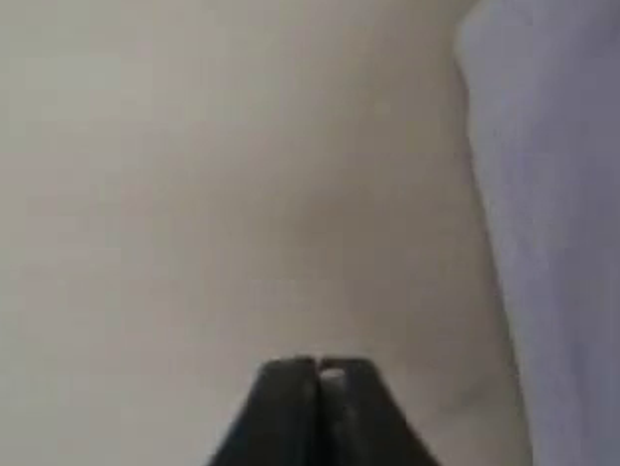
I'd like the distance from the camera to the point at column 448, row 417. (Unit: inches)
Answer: The camera is 8.2 inches from the point at column 448, row 417.
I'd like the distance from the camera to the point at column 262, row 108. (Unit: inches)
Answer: The camera is 8.8 inches from the point at column 262, row 108.
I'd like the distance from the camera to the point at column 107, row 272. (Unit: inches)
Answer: The camera is 8.6 inches from the point at column 107, row 272.
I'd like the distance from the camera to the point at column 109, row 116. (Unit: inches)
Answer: The camera is 8.9 inches from the point at column 109, row 116.
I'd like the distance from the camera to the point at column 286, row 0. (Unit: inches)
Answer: The camera is 9.0 inches from the point at column 286, row 0.
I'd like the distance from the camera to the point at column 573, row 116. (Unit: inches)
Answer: The camera is 8.6 inches from the point at column 573, row 116.
